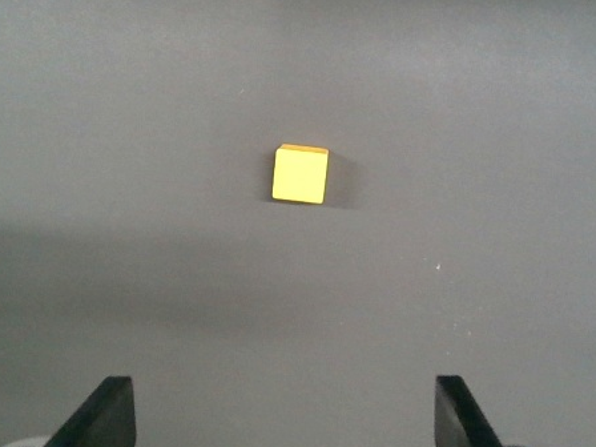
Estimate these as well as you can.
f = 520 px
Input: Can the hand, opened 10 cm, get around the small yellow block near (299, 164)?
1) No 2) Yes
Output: 2
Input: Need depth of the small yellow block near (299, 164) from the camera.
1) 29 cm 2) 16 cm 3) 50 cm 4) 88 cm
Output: 3
